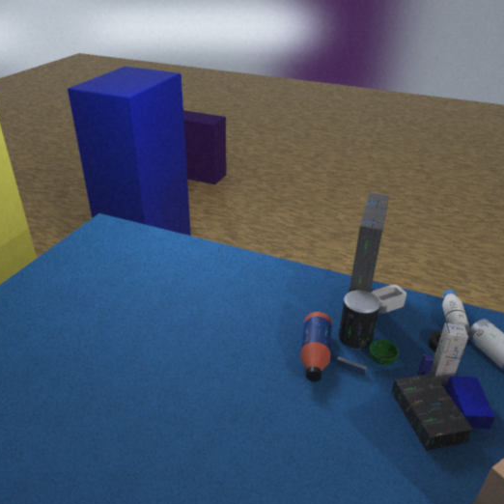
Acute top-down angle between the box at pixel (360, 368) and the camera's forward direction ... 63°
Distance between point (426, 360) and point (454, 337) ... 0.08 m
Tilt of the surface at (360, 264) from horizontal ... 90°
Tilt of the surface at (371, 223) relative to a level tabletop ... 2°
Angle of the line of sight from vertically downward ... 57°
